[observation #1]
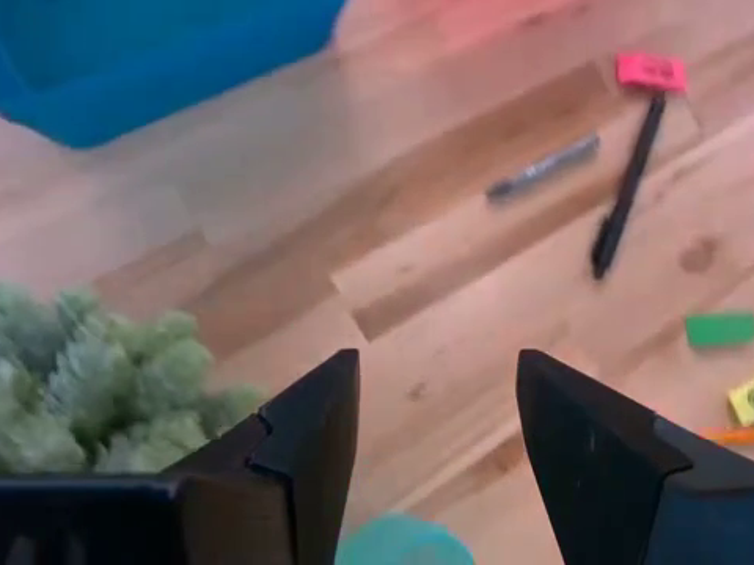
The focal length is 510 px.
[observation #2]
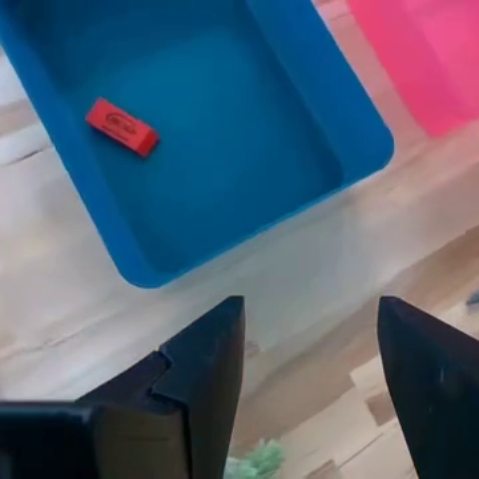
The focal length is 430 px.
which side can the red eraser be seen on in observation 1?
Right
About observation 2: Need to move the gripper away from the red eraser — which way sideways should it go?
Right
